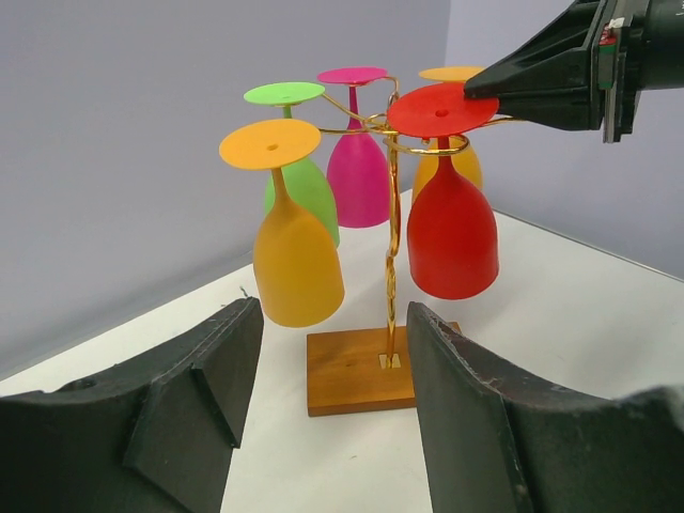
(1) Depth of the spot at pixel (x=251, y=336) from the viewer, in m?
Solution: ~0.136 meters
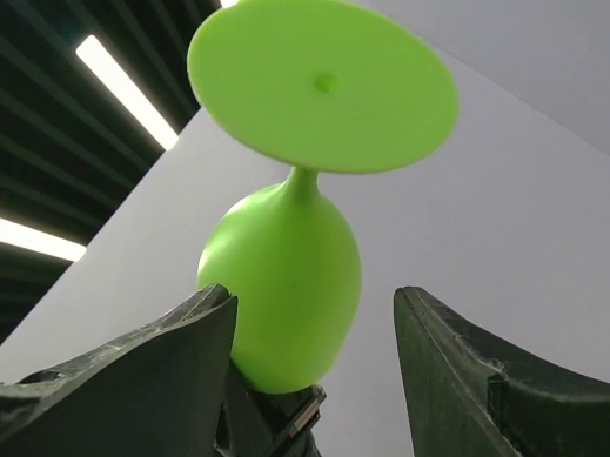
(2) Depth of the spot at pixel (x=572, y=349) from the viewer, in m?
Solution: ~0.701 meters
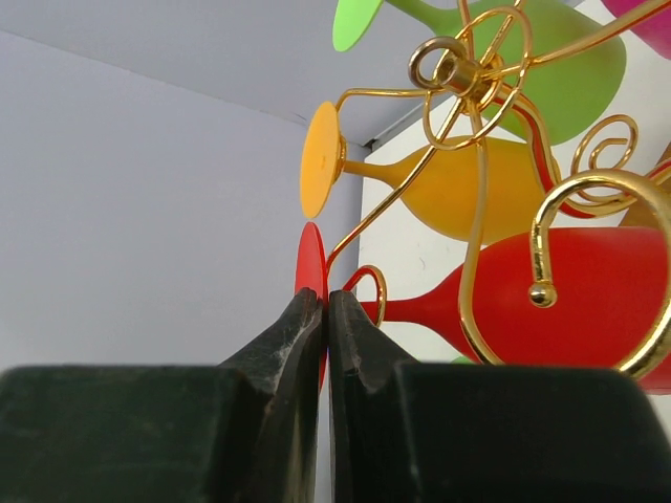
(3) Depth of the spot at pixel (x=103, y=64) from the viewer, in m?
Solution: ~0.708 meters
